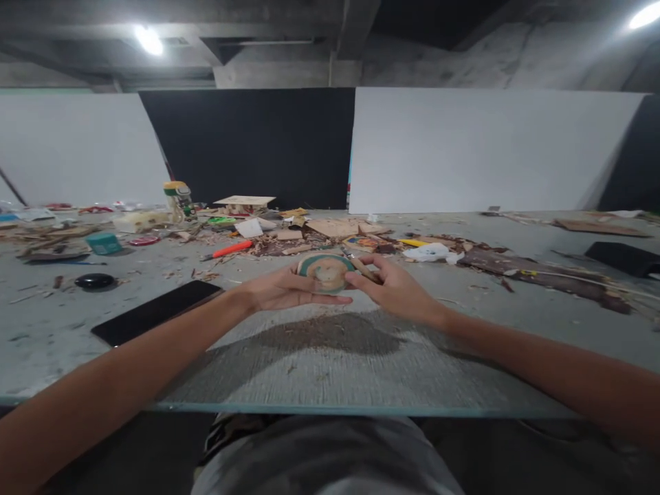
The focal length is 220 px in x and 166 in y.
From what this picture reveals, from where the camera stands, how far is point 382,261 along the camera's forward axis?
294 millimetres

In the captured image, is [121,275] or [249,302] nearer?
[249,302]

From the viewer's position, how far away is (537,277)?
461mm

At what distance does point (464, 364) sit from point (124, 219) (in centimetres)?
100.8

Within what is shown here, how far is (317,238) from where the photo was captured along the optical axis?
25.84 inches

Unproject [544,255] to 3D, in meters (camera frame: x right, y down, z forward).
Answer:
(0.535, 0.025, 0.583)

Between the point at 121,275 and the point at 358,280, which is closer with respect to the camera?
the point at 358,280

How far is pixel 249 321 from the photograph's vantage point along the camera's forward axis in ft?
1.044

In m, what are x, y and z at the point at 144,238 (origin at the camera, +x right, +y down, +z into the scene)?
(-0.572, -0.035, 0.632)

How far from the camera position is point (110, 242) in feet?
1.765

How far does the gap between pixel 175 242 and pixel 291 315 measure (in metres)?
0.526

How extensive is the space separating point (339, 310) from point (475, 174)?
1.087 meters

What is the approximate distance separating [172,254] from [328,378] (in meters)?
0.537

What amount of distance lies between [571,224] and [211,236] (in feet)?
4.174

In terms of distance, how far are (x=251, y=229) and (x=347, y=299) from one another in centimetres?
51.7

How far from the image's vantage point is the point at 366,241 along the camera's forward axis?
600mm

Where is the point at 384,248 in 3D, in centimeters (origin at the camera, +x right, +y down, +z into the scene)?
(13.7, 0.3, 56.5)

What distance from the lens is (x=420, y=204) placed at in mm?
1033

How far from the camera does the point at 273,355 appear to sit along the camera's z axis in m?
0.262

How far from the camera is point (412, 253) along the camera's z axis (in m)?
0.558
